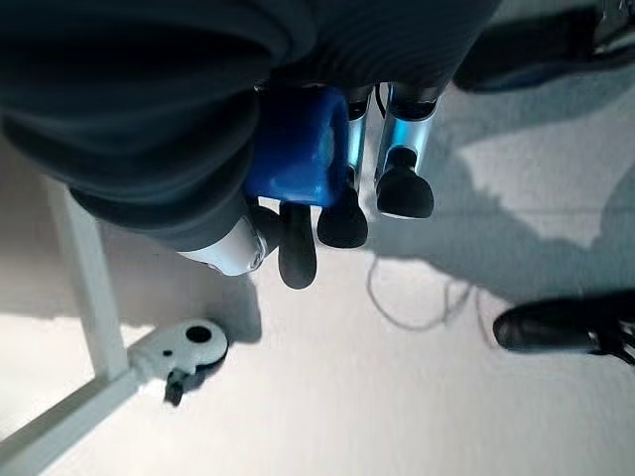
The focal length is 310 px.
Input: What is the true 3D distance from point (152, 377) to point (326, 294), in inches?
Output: 11.0
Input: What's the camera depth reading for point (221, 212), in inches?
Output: 3.1
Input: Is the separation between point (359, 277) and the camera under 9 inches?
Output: no
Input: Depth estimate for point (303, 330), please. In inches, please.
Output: 20.2
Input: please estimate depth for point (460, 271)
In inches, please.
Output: 17.1
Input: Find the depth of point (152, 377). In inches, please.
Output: 17.7
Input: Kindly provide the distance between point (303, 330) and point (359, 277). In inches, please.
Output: 5.2
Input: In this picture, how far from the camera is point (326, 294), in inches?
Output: 19.2
